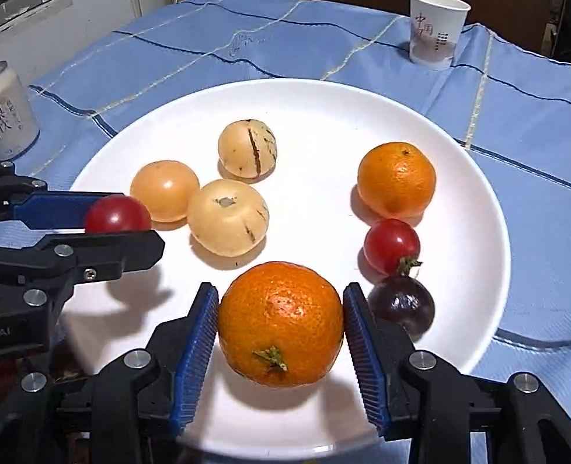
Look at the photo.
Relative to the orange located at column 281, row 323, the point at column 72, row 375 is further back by 3.2 cm.
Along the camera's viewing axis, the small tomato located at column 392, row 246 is 17.2 cm out.
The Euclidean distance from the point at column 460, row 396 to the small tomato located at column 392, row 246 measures 11.1 cm.
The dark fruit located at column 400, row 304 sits 15.0 cm from the camera.
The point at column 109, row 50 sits 41.3 cm from the camera.
